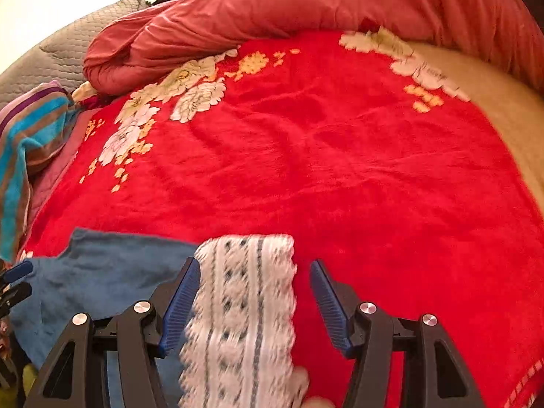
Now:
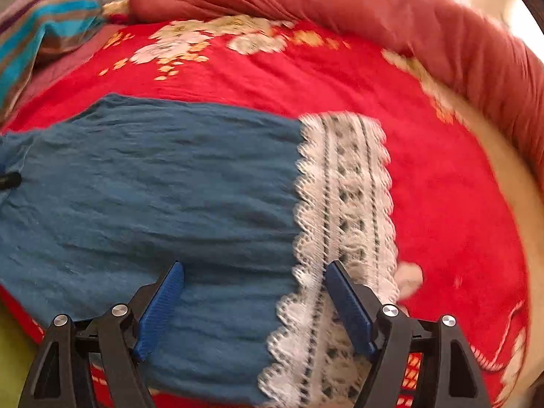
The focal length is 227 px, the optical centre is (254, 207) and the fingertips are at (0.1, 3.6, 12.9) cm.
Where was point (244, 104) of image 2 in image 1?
[172, 213]
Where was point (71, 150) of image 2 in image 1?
[65, 290]
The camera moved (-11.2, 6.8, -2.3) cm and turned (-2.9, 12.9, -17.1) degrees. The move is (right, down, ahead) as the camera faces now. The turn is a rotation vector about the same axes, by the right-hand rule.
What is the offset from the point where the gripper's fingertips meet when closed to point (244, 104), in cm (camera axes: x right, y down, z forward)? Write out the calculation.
Match in image 1: (172, 213)
Lens distortion: small
With the camera's turn undone = (172, 213) rotated by (2.9, -12.9, 17.1) degrees = (112, 166)
Disparity in x = 112 − 244 = -132 px
Pixels from centre = 112 − 254 = -142 px
Depth = (focal length × move right − pixels from centre × move ahead) / disparity = (227 × (-11.2) − (-142) × (-2.3)) / (-132) = (-2542.4 − 326.6) / (-132) = -2869 / (-132) = 21.7 cm
Right of the camera ≈ -1.1 cm
Down from the camera ≈ -10.6 cm
Offset = (right, down, depth) − fingertips = (-1.1, -10.6, 21.7) − (0.1, 3.6, 12.9) = (-1.2, -14.2, 8.8) cm
If I closed now, would that point be between the fingertips? no
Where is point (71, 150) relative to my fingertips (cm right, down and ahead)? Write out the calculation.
Match in image 1: (65, 290)
Lens distortion: too large to triangulate
Depth ≈ 16.6 cm
Right of the camera ≈ -18.4 cm
Down from the camera ≈ -5.7 cm
Offset = (right, down, depth) − fingertips = (-18.4, -5.7, 16.6) − (0.1, 3.6, 12.9) = (-18.5, -9.3, 3.7) cm
If I closed now, would that point be between the fingertips? no
